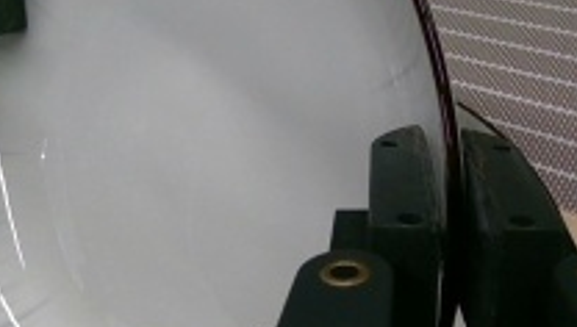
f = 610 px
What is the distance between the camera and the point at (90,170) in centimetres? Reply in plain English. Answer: The estimated depth of the point at (90,170) from the camera is 18.5 cm.
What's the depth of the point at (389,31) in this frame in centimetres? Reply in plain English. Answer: Relative to the camera, the point at (389,31) sits at a depth of 10.7 cm.
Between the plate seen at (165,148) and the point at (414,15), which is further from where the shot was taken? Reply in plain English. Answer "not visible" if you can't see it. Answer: As for the point at (414,15) and the plate seen at (165,148), the farther away is the plate seen at (165,148).
